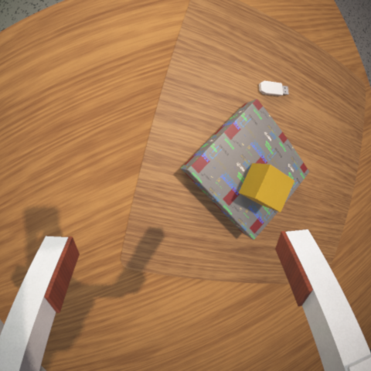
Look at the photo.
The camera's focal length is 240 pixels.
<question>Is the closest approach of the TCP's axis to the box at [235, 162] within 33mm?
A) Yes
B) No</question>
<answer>B</answer>
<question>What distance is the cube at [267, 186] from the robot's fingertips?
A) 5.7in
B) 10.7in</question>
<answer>A</answer>
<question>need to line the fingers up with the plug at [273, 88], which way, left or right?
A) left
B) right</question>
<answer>B</answer>
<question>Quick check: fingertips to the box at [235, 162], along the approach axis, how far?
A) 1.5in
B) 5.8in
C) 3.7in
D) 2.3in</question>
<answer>B</answer>
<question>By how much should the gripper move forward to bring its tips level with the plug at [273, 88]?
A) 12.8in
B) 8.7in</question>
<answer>B</answer>
